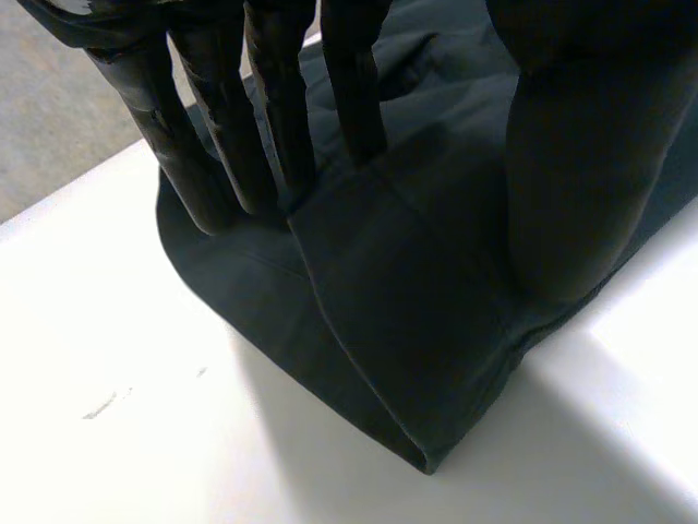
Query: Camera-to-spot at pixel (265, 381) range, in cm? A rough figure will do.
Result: 16
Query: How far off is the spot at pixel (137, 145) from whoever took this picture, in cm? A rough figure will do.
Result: 61
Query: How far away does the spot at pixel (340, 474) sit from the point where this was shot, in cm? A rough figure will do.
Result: 12
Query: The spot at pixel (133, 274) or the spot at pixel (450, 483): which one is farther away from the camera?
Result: spot at pixel (133, 274)
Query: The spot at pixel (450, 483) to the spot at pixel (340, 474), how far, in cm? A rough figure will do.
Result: 3
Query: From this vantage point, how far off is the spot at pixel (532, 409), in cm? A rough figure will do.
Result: 12
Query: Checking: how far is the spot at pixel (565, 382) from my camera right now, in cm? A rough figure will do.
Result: 13
